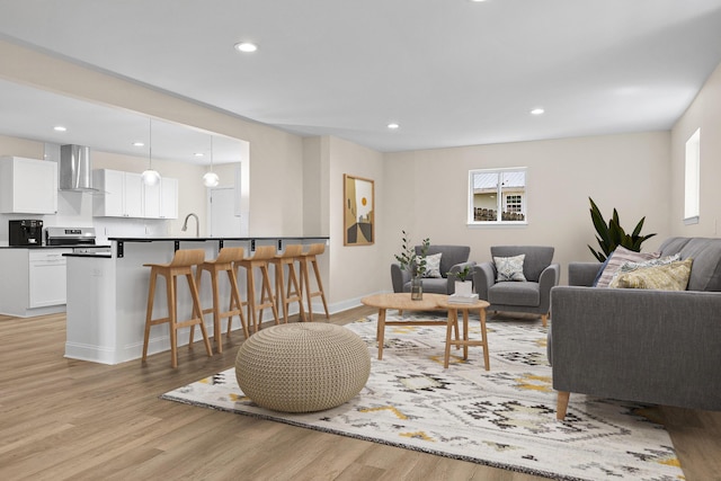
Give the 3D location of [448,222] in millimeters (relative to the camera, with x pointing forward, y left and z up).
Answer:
(7793, -1374, 280)

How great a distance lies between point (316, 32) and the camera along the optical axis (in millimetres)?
3387

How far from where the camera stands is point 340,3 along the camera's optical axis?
297cm

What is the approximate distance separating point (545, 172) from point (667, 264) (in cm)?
426

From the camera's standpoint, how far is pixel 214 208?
32.3 feet

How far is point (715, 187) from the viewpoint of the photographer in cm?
400

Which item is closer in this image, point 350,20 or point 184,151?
point 350,20

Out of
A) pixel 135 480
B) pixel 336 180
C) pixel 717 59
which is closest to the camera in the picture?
pixel 135 480

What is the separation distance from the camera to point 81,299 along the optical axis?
425cm

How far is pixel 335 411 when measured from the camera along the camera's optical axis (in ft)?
9.61

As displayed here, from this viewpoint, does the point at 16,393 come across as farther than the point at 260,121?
No

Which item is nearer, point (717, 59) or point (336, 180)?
point (717, 59)

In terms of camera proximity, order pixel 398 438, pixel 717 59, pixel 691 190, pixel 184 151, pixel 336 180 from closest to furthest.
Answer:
pixel 398 438 → pixel 717 59 → pixel 691 190 → pixel 336 180 → pixel 184 151

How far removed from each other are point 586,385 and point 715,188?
2.41m

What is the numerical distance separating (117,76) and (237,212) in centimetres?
504

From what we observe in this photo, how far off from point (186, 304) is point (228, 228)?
5.03 meters

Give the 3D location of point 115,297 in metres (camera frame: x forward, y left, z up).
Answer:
(4.11, 2.01, -0.47)

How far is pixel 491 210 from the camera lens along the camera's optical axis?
7.62 meters

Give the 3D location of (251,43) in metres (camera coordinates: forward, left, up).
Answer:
(3.56, 0.77, 1.40)

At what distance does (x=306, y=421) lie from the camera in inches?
109

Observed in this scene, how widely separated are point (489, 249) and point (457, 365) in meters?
3.87

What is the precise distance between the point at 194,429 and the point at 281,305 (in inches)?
140

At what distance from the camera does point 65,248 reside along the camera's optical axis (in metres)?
6.83
